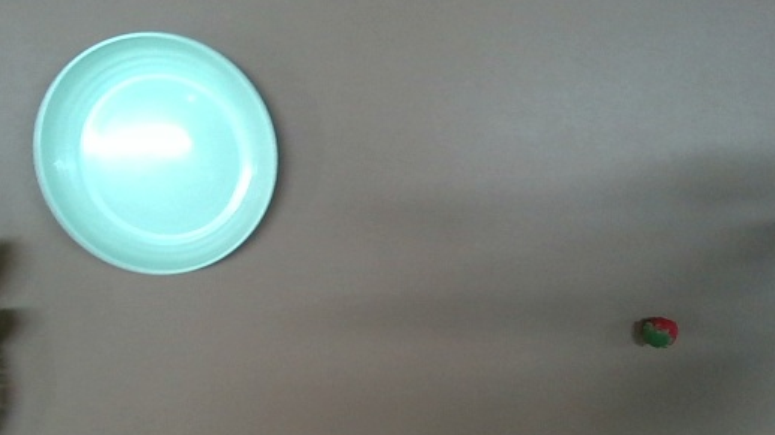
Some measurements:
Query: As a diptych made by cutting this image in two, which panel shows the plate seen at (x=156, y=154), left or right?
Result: left
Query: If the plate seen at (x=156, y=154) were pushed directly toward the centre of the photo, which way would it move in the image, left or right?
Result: right
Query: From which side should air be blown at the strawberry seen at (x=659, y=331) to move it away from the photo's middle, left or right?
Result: left
